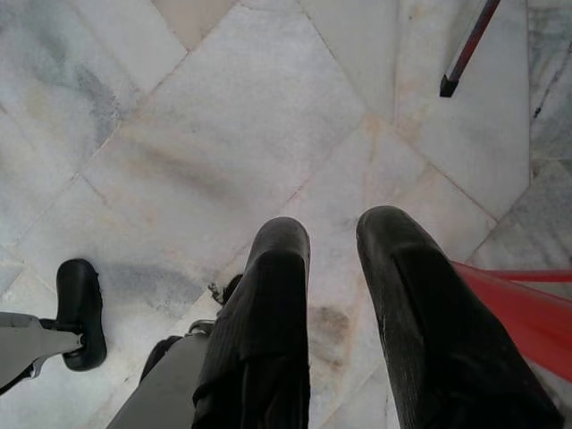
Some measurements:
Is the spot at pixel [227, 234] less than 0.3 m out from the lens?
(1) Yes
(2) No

2

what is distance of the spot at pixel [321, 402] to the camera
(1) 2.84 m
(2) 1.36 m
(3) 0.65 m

3

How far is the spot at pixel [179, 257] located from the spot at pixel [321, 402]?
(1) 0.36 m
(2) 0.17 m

1

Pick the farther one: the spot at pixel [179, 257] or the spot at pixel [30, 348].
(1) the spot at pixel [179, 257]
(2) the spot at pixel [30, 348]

1

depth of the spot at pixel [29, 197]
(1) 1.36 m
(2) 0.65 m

2

